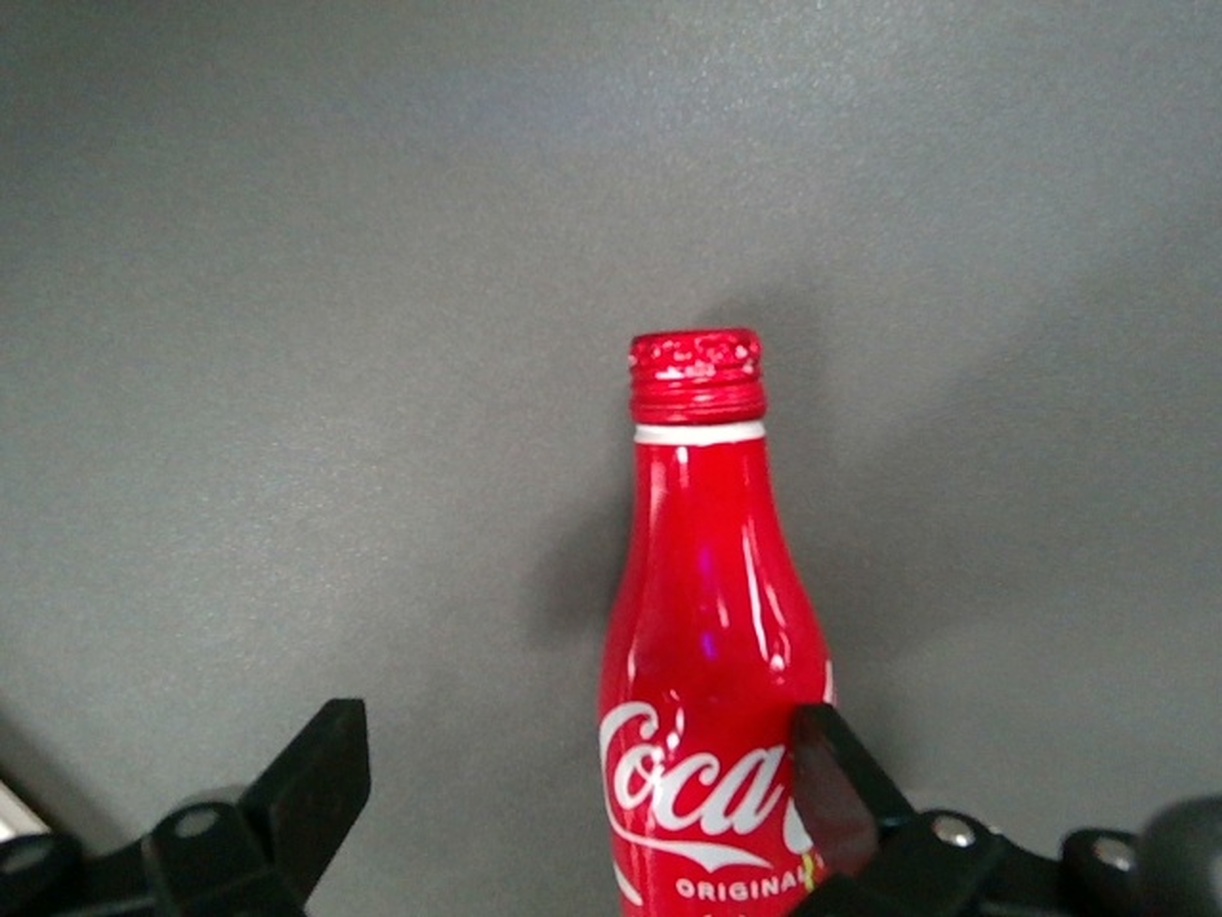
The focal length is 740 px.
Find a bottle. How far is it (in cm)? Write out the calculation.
Location: (715, 639)
Edges: (611, 622), (818, 622)
Apparent size = 818 − 611 = 207 px
Real size ≈ 4.3 cm
Depth = focal length × real size / apparent size = 740 × 4.3 / 207 = 15.4 cm
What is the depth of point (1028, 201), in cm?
16.9
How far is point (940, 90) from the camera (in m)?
0.168
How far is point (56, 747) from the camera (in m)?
0.207
